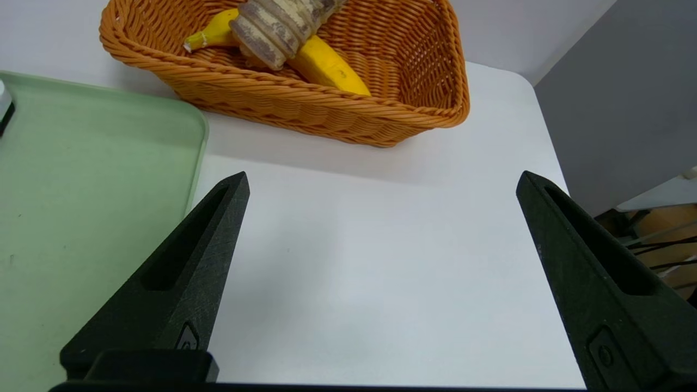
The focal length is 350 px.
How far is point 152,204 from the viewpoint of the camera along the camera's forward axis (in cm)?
28.2

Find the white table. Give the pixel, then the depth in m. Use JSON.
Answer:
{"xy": [381, 271], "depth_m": 0.306}

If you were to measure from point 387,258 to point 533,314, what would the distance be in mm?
146

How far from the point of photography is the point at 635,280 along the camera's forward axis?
78 millimetres

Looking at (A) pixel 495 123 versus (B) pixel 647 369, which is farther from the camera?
(A) pixel 495 123

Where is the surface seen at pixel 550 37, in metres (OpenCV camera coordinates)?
(0.264, -0.213, 0.464)

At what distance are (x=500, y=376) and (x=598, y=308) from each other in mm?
253

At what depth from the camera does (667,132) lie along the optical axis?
0.623m

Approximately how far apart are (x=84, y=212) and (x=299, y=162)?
17.6 centimetres

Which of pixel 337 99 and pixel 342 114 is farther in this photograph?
pixel 342 114

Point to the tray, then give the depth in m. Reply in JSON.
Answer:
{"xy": [81, 190], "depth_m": 0.273}

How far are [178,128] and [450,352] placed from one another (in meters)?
0.306

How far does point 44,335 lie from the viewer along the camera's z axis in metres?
0.225

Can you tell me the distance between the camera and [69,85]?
0.303 metres

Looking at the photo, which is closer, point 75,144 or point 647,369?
point 647,369

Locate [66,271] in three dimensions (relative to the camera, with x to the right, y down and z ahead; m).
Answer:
(-0.199, 0.051, 0.245)

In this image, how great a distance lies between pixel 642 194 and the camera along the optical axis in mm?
718

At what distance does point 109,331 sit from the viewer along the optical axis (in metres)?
0.063

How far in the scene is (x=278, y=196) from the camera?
0.316 metres
